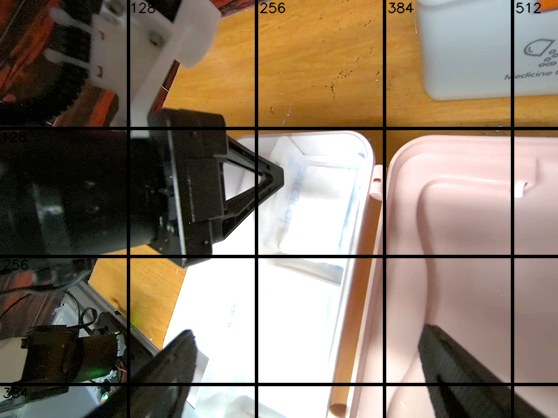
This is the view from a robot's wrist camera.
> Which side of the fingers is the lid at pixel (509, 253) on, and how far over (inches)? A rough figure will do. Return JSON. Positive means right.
{"right_in": 5}
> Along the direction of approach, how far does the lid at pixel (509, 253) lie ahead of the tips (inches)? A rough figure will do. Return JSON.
{"estimate_in": 2}
